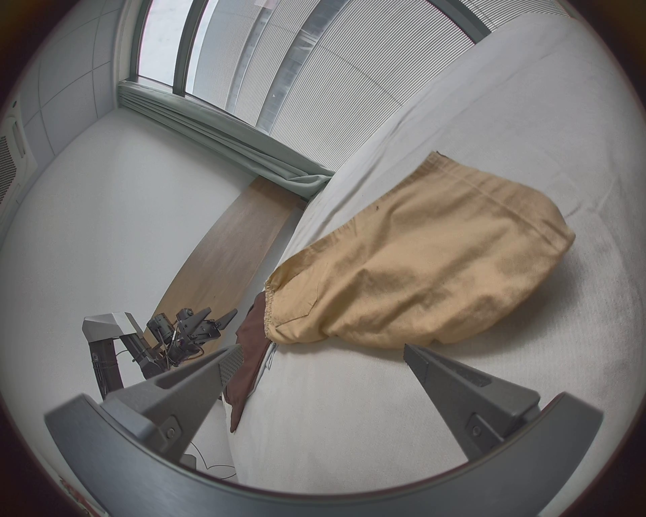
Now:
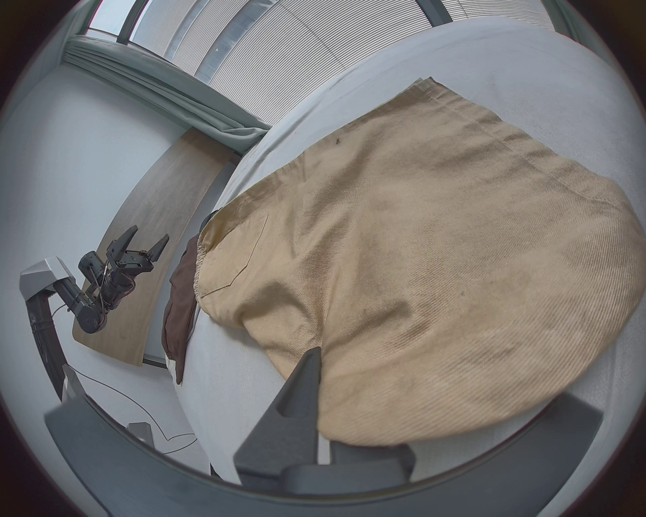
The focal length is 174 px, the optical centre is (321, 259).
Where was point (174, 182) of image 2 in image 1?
[244, 229]
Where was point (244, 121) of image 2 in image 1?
[308, 169]
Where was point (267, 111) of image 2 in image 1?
[328, 157]
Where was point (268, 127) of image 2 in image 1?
[331, 174]
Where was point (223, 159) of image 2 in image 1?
[291, 205]
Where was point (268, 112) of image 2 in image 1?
[328, 157]
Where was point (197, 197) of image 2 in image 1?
[266, 243]
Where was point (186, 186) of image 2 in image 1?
[256, 232]
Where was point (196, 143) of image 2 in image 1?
[264, 191]
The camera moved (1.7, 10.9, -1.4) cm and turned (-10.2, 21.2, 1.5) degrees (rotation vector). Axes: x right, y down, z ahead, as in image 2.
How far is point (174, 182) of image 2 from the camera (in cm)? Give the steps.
Match in image 1: (244, 229)
Lens distortion: too large to triangulate
Depth by eye ≈ 78.4 cm
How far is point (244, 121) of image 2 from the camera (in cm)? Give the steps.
Match in image 1: (308, 169)
Lens distortion: too large to triangulate
Depth by eye ≈ 91.7 cm
